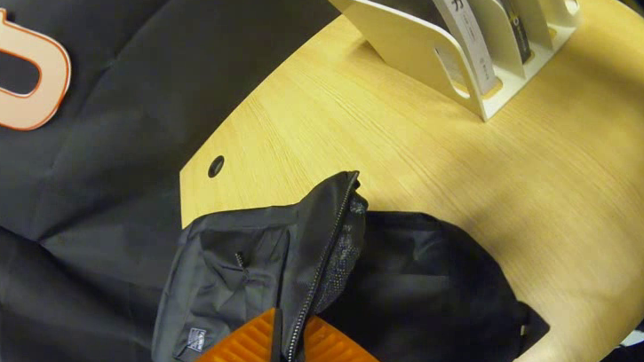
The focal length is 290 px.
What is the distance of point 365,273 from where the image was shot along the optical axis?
0.827 ft

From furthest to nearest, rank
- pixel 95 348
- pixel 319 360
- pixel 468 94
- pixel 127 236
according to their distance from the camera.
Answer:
pixel 127 236, pixel 95 348, pixel 468 94, pixel 319 360

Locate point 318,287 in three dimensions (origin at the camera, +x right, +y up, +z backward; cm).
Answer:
(-0.1, -5.8, -12.6)

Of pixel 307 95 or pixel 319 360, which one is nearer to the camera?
pixel 319 360

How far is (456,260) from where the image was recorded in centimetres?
21.8

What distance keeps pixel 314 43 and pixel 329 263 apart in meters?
0.643

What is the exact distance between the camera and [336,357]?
0.089 meters

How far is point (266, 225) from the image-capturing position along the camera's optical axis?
36.5cm

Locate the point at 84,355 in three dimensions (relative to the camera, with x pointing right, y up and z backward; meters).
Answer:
(-0.635, -0.541, -0.424)

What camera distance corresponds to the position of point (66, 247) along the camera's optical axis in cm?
61.3

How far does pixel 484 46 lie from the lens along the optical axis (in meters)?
0.243

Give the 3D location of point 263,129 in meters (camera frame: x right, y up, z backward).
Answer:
(-0.117, 0.120, -0.562)

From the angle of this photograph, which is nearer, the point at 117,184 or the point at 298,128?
the point at 298,128

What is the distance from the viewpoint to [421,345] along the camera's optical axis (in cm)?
19.0

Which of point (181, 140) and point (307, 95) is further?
point (181, 140)

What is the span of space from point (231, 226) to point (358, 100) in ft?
0.952

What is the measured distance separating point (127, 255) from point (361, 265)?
838 millimetres

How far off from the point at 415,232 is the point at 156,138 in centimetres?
66.7

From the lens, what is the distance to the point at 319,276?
0.129m

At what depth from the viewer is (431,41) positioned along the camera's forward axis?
0.225 meters

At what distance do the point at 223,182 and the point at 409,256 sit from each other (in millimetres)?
437

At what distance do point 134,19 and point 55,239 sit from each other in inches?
31.22

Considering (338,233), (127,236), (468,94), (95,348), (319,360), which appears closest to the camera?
(319,360)
